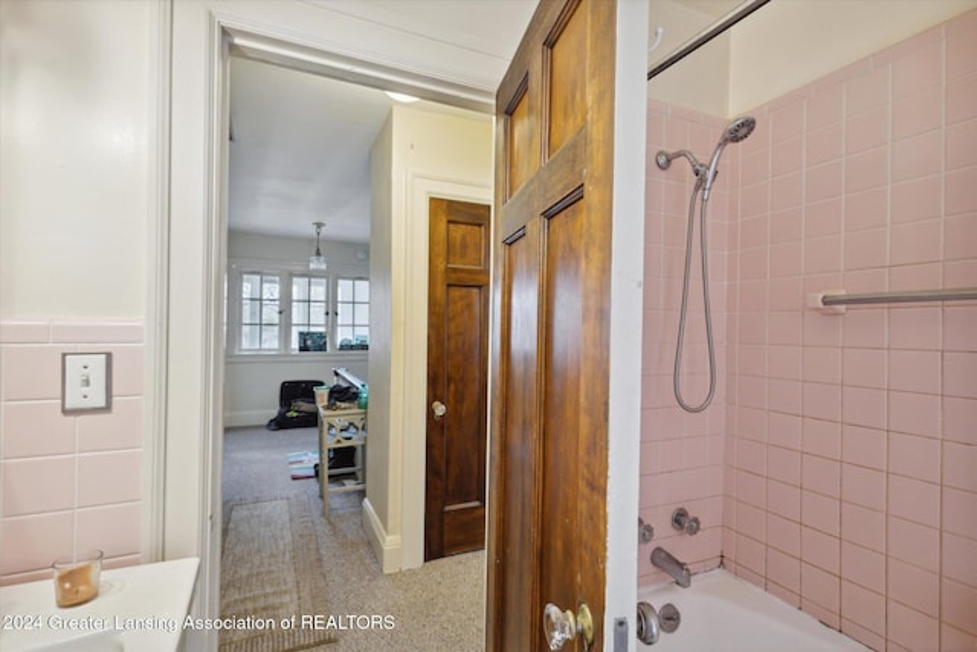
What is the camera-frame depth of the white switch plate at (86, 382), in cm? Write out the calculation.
Edge pixels: (86, 353), (86, 411)
True size parallel to the image plane ≈ 13.0 cm
Apparent size = 411 - 353 = 58 px
Focal length ≈ 410 px
Depth = focal length × true size / apparent size = 410 × 13.0 / 58 = 91.9 cm
